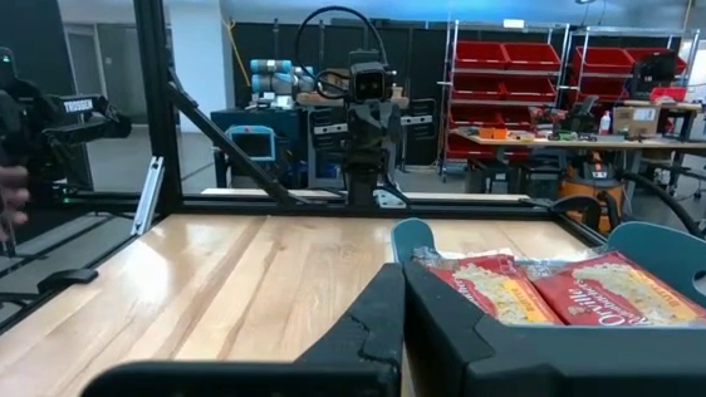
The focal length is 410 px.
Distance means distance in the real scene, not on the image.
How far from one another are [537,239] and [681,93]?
13.268 ft

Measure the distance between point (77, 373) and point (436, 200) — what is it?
63.1cm

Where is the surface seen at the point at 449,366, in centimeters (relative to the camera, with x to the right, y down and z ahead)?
(1.6, 2.7, 6.5)

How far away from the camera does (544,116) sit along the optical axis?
328.7 cm

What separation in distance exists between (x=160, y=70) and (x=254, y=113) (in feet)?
6.961

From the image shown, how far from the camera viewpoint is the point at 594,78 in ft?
13.859

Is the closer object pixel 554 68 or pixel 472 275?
pixel 472 275

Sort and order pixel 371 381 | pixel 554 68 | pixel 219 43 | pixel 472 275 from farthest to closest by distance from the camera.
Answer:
pixel 219 43 → pixel 554 68 → pixel 472 275 → pixel 371 381

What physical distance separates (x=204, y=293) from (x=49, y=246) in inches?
116.61

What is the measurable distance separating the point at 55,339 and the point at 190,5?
531.7cm

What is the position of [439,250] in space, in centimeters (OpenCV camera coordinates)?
(13.2, 8.0, 62.0)

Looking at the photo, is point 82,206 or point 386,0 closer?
point 82,206

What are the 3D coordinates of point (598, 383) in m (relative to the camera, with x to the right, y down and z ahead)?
(0.021, 0.016, 0.034)

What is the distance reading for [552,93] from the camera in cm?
421.5

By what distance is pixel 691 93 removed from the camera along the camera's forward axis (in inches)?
147.29

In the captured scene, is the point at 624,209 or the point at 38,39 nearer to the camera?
the point at 38,39

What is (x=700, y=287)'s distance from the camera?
337 mm

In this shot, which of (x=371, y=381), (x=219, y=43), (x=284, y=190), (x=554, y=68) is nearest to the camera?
(x=371, y=381)

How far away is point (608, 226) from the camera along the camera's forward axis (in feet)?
9.435

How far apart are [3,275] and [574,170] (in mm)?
3814

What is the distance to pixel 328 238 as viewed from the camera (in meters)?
0.659

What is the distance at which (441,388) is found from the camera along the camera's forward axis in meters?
0.069

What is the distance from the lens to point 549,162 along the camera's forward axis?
306.0cm
